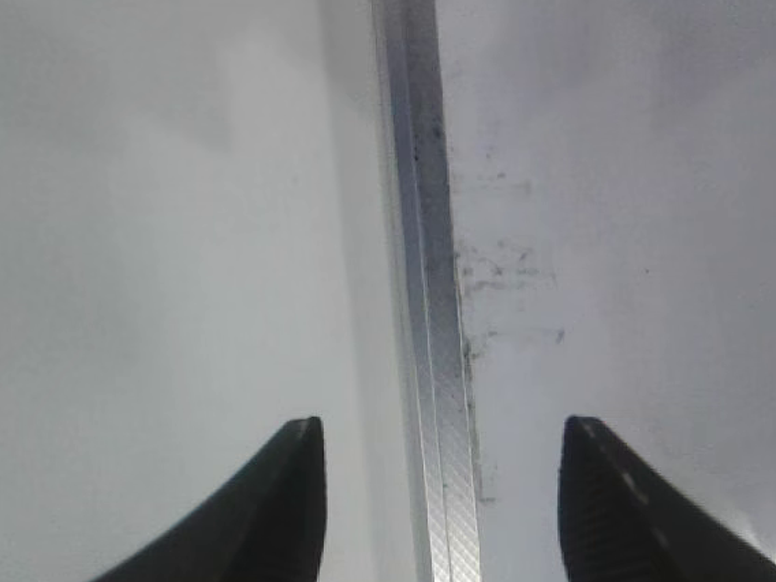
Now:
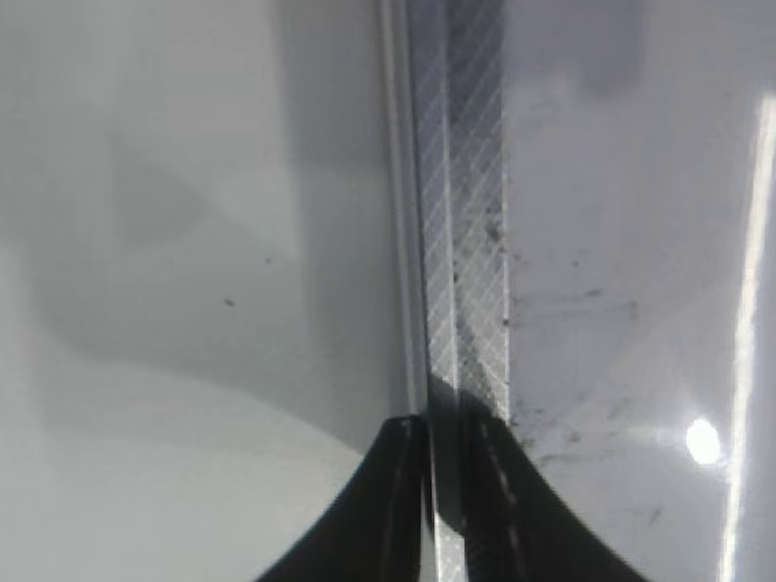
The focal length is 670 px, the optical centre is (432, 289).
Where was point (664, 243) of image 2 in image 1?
[543, 148]
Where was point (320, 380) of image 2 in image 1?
[344, 230]
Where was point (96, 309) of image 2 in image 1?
[226, 176]
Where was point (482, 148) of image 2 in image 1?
[429, 88]
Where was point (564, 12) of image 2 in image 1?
[470, 19]
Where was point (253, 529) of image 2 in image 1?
[304, 324]
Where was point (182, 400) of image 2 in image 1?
[267, 235]
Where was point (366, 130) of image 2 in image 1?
[369, 84]
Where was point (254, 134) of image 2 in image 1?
[310, 85]
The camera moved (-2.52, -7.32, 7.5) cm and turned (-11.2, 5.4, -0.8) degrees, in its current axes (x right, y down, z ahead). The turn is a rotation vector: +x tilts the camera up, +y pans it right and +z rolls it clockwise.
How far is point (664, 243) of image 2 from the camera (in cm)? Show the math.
Match in image 1: (543, 148)
Lens distortion: small
With the camera's turn undone = (543, 148) rotated by (11.2, -5.4, 0.8) degrees = (487, 7)
Parallax in y = 7 − 243 = -236 px
Pixels from centre = 7 − 289 = -282 px
Depth = (focal length × move down − pixels from centre × move ahead) ÷ parallax = (670 × (-7.32) − (-282) × 7.5) ÷ (-236) = (-4904.4 − (-2115)) ÷ (-236) = -2789.4 ÷ (-236) = 11.8 cm
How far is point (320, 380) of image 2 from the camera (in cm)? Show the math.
Match in image 1: (344, 230)
Lens distortion: small
With the camera's turn undone = (344, 230) rotated by (11.2, -5.4, 0.8) degrees = (276, 90)
Parallax in y = 90 − 380 = -290 px
Pixels from centre = 90 − 289 = -199 px
Depth = (focal length × move down − pixels from centre × move ahead) ÷ parallax = (670 × (-7.32) − (-199) × 7.5) ÷ (-290) = (-4904.4 − (-1492.5)) ÷ (-290) = -3411.9 ÷ (-290) = 11.8 cm
